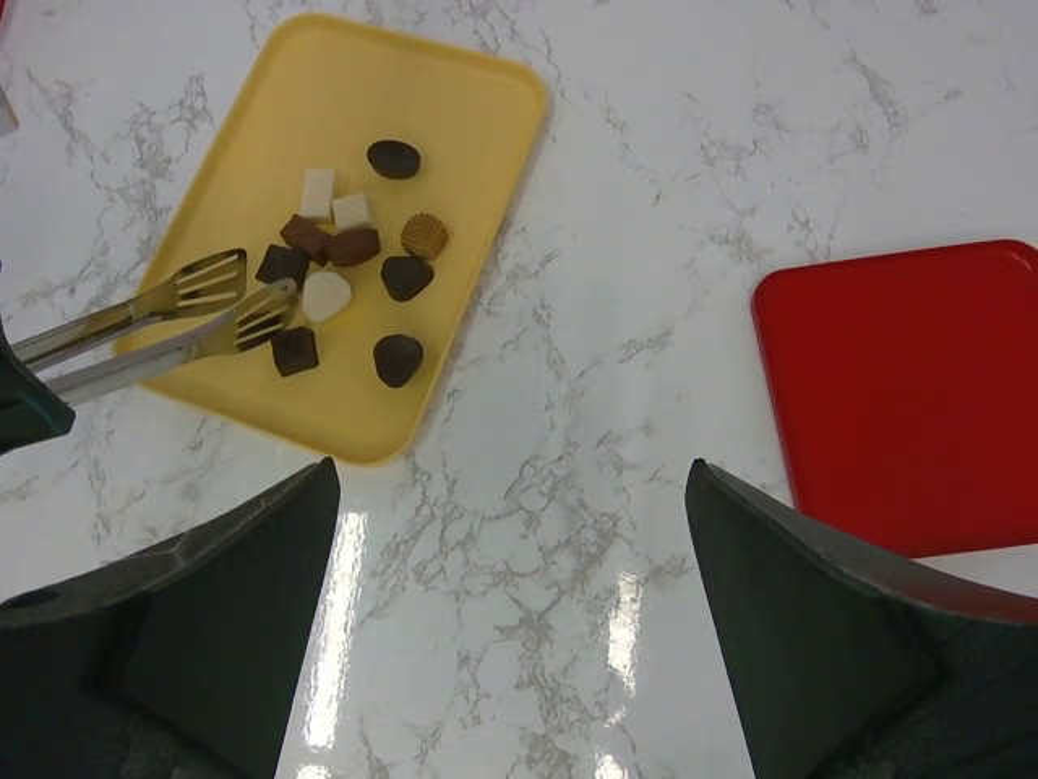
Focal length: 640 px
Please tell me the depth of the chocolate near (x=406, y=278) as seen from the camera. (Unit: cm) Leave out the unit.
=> 41.4
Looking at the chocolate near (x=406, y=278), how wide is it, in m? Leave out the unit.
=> 0.033
